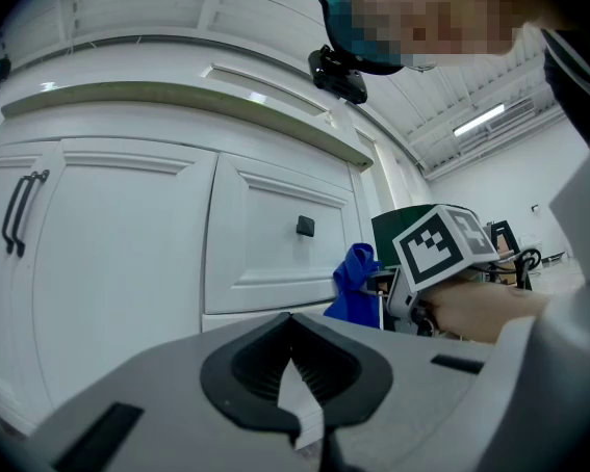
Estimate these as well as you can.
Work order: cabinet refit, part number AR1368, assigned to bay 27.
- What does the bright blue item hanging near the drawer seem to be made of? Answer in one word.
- Fabric
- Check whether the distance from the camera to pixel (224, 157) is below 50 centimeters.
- yes
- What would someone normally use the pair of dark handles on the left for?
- They are used to pull the cabinet doors open and closed.
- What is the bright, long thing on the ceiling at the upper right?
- A ceiling light
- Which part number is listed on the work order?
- AR1368
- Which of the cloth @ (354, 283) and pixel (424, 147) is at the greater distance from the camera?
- pixel (424, 147)
